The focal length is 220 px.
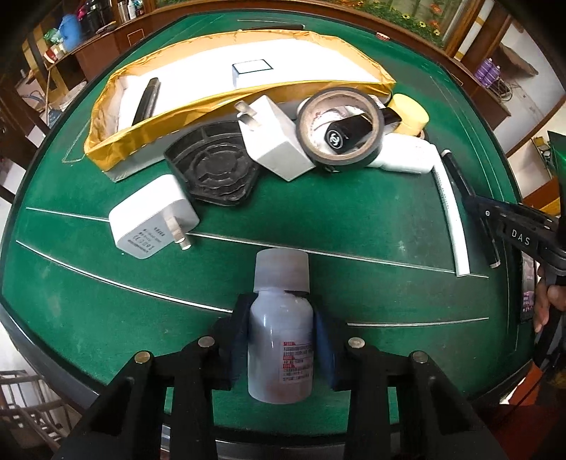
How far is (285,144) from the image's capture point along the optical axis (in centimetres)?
11.1

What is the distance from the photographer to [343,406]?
0.368ft

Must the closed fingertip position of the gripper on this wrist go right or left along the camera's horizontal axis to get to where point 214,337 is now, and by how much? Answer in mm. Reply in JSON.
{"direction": "left", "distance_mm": 26}

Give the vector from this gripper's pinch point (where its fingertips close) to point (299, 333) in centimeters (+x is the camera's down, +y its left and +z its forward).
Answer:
(0.6, -0.9, -3.7)

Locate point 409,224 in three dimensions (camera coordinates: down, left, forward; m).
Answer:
(-0.016, -0.108, 0.156)

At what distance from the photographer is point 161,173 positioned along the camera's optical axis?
149 mm

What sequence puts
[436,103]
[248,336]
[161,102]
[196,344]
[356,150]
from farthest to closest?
[436,103], [161,102], [356,150], [248,336], [196,344]

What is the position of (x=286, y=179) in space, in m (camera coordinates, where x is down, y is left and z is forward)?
(-0.045, -0.005, 0.147)

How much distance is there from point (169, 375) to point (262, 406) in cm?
7.8

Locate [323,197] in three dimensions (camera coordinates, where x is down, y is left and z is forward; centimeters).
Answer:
(-3.4, -3.3, 15.4)

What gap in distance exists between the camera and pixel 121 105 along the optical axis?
0.557ft

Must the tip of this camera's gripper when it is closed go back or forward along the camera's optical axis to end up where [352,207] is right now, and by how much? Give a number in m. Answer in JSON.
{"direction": "forward", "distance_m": 0.024}

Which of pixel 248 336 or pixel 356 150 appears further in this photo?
pixel 356 150

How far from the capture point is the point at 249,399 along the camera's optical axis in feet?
0.360

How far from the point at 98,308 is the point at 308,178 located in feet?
0.621

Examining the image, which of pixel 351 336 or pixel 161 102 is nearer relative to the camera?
pixel 351 336

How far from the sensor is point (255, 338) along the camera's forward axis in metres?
0.096

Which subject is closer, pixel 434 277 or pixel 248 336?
pixel 248 336

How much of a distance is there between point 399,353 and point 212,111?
8.51 inches

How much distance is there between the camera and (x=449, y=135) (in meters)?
0.212

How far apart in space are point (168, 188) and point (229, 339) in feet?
0.272

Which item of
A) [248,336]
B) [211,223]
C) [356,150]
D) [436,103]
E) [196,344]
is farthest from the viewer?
[436,103]

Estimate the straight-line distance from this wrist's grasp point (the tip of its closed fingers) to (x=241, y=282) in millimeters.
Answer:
26

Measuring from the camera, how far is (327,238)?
14.5cm

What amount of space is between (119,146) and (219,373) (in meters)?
0.151

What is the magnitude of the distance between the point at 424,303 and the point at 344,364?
114 millimetres

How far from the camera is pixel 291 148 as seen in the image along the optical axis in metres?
0.116
